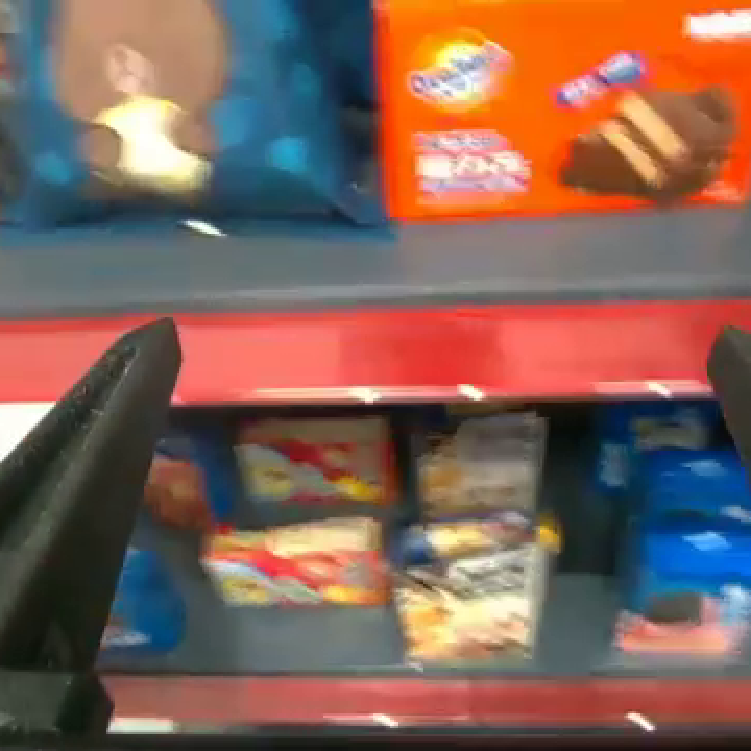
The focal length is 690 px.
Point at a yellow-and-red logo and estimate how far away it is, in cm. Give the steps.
Pixel: (462, 61)
Endpoints: (420, 51), (496, 89)
Span in pixels = √((496 - 420)² + (89 - 51)²) = 85 px
True span ≈ 3.6 cm
Depth = focal length × true span / span in pixels = 690 × 3.6 / 85 = 29.2 cm
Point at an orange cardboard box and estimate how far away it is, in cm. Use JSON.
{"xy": [572, 105], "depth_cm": 30.0}
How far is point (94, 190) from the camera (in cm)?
31.4
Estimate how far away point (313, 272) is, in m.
0.312
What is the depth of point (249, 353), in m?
0.304
